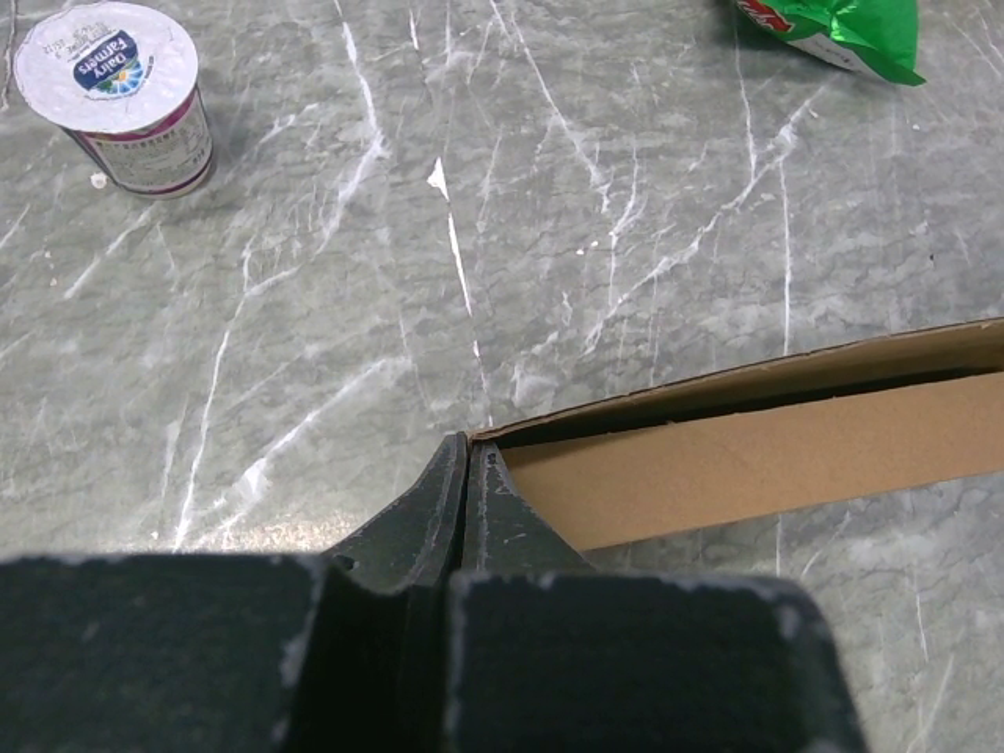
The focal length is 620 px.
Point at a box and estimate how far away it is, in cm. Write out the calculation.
Pixel: (869, 416)
Endpoints: (735, 368), (763, 513)
Size in the image = √((763 − 735)² + (513 − 368)²) = 148 px
True size ≈ 4.3 cm
Depth = focal length × true size / size in the image = 620 × 4.3 / 148 = 18.0 cm
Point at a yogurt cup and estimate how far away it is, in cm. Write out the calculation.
Pixel: (105, 69)
Endpoints: (81, 146), (183, 31)
Size in the image = √((183 − 81)² + (146 − 31)²) = 154 px
True size ≈ 6.9 cm
Depth = focal length × true size / size in the image = 620 × 6.9 / 154 = 27.8 cm
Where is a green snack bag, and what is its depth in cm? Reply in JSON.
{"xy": [858, 35], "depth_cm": 38.4}
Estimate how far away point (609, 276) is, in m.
0.342
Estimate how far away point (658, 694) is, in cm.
3.0
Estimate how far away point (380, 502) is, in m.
0.284
